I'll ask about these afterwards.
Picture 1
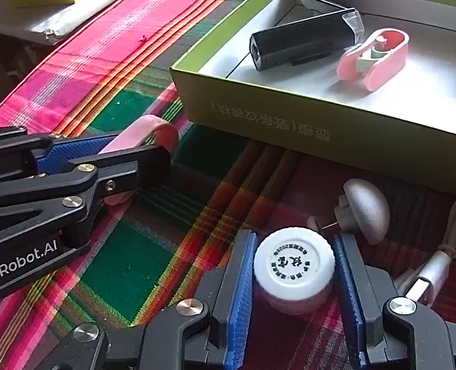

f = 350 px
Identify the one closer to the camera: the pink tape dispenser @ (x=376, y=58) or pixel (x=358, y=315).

It looks like pixel (x=358, y=315) is nearer.

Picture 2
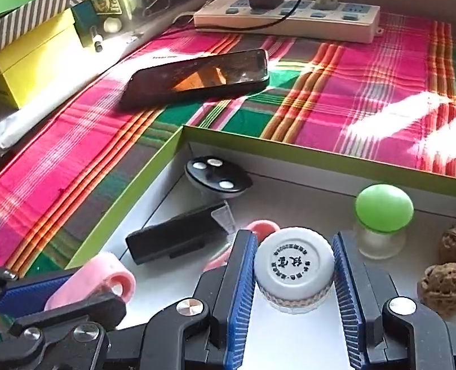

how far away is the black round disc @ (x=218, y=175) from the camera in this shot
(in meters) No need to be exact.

Roughly 0.24 m.

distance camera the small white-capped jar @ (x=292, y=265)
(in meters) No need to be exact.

The depth is 0.11 m.

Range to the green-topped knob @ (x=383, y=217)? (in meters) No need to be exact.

That's 0.17 m.

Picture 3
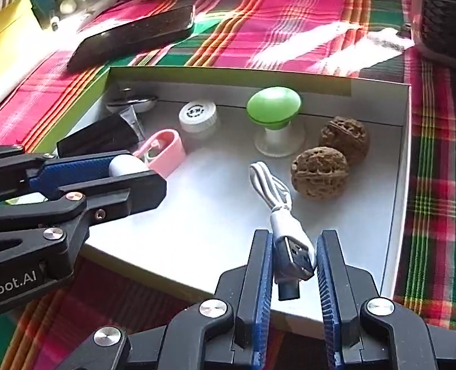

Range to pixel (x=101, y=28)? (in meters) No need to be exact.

Pixel (x=101, y=28) sits about 0.44 m away.

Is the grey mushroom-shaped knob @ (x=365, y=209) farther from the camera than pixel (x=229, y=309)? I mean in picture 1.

Yes

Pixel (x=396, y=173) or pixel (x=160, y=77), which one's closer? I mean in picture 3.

Pixel (x=396, y=173) is nearer.

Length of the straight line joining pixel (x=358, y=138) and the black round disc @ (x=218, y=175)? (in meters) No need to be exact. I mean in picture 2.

roughly 0.11 m

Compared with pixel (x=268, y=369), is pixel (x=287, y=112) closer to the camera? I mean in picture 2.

No

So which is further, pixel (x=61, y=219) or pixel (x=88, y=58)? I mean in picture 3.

pixel (x=88, y=58)

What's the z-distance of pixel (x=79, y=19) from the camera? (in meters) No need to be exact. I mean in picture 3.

0.52 m or so.

